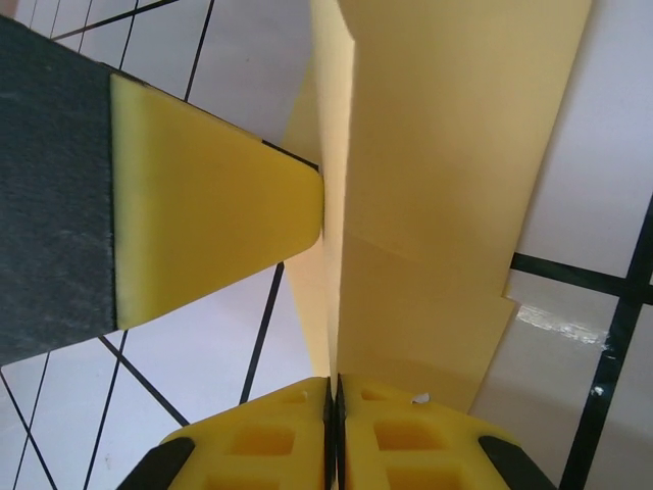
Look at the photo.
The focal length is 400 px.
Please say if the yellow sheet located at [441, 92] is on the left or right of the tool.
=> right
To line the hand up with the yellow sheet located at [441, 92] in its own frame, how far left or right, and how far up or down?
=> 1.2 inches right and 2.4 inches up
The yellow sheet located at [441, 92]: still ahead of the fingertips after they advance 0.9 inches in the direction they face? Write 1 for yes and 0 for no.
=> 1
